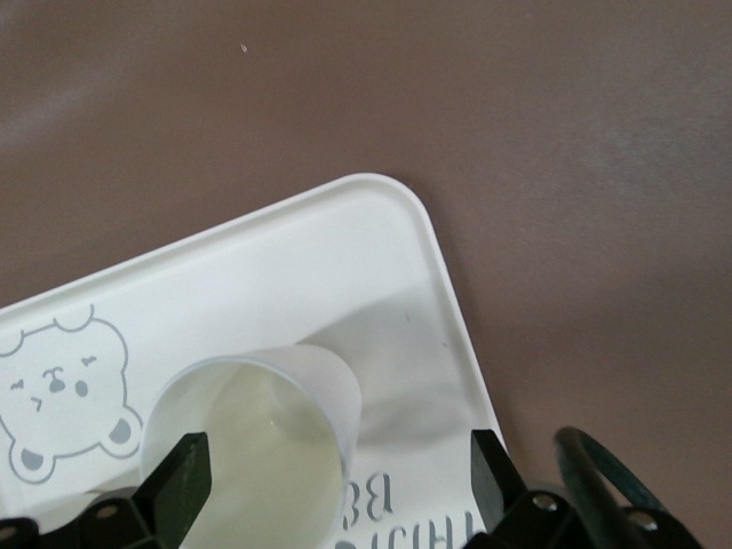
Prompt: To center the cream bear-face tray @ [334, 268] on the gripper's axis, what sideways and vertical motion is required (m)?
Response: 0.006 metres to the left / 0.056 metres up

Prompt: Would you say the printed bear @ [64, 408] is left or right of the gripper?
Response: Left

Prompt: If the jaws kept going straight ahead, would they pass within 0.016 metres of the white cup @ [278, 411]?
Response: No

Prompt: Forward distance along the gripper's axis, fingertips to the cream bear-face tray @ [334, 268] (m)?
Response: 0.073 metres

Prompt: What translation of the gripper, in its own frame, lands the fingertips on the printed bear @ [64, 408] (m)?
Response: 0.170 metres to the left / 0.031 metres down / 0.097 metres forward

